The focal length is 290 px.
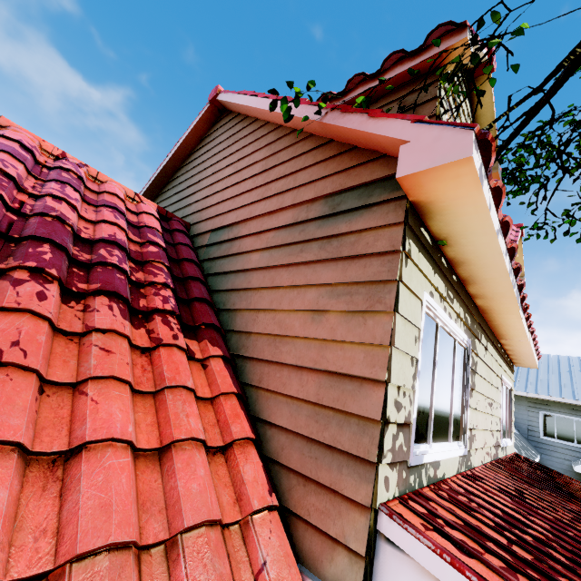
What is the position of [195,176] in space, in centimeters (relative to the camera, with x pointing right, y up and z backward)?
(-186, 224, -570)

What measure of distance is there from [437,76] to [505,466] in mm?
5862

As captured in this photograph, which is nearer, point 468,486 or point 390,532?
point 390,532

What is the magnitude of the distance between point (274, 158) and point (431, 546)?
4105 mm

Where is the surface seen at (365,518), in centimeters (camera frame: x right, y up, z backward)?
(46, -140, -178)

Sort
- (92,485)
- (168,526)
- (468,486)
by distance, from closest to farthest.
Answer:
(92,485), (168,526), (468,486)

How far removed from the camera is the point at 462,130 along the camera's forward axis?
195 centimetres

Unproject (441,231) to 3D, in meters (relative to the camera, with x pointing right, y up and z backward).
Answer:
(1.41, 0.55, -2.71)

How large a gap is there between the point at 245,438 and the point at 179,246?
2856mm

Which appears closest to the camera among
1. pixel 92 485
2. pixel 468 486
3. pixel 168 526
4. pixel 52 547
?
pixel 52 547

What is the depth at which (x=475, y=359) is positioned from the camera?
4.12 meters

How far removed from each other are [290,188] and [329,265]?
131 centimetres

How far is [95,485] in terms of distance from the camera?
1.41m

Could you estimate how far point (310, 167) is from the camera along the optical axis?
337 centimetres

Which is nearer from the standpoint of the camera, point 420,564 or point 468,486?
point 420,564

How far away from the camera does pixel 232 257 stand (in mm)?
3803

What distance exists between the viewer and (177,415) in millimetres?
2014

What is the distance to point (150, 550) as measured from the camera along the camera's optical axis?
4.76 ft

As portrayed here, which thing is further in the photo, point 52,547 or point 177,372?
point 177,372

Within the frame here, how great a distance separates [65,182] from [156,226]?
1064mm

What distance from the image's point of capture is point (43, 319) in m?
1.88

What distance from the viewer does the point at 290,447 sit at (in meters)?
2.28

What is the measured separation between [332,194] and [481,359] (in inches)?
142
